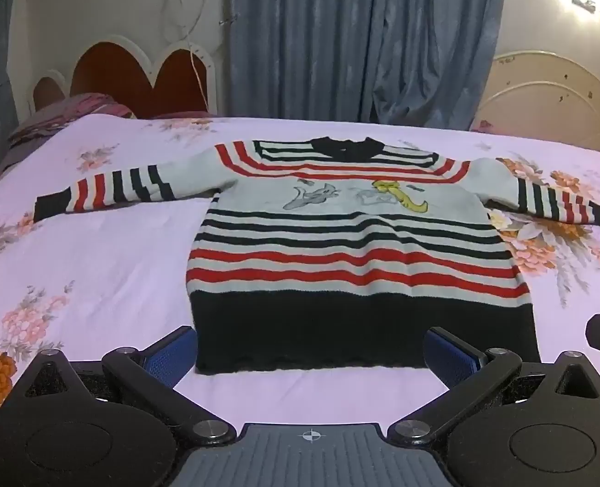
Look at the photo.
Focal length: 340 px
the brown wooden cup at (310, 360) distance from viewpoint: No brown wooden cup in this image
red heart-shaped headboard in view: Yes
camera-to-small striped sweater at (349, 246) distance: 43 cm
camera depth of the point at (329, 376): 29 cm
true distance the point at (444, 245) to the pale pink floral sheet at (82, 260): 48 cm
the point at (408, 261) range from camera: 40 cm
